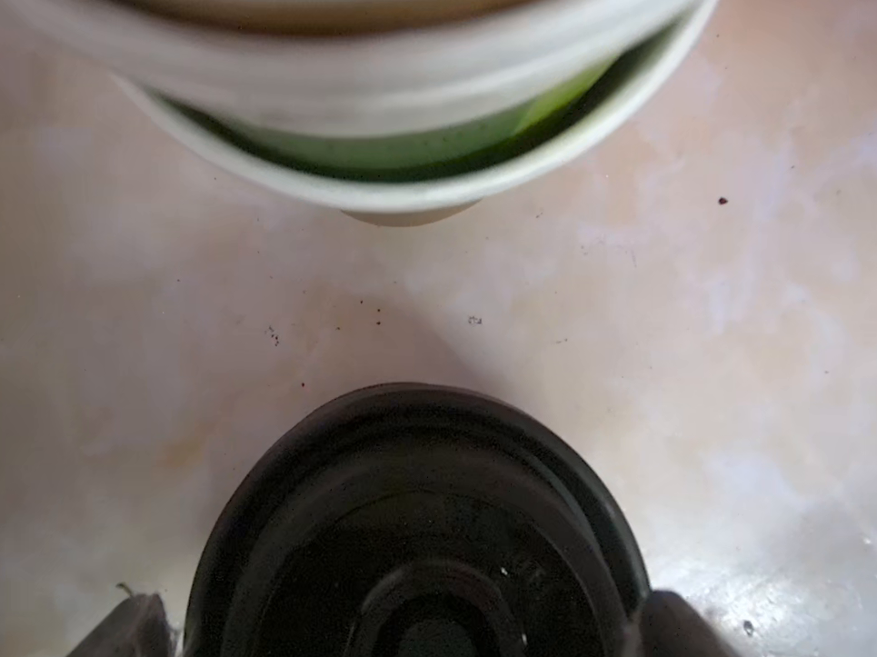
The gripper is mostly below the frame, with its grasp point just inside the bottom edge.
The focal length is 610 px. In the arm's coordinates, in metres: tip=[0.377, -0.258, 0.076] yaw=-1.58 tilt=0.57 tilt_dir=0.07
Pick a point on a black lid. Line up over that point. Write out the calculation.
Black lid: at (416, 594)
Spot straight below the gripper: (390, 619)
Gap right in the image: about 0.005 m
Gap up in the image: about 0.004 m
Image right, in the arm's axes = (cos(yaw), sin(yaw)) = (cos(-1.58), sin(-1.58)) = (-0.009, -1.000)
Image up, in the arm's axes = (-sin(yaw), cos(yaw)) = (1.000, -0.009)
Move = gap right * image right + gap up * image up = 0.005 * (-0.009, -1.000) + 0.004 * (1.000, -0.009) = (0.004, -0.005) m
Target = tip + move = (0.377, -0.258) + (0.004, -0.005) = (0.381, -0.263) m
Distance to move = sqrt(0.004^2 + (-0.005)^2) = 0.006 m
Already lined up (within 0.02 m)? 0.006 < 0.02, so yes
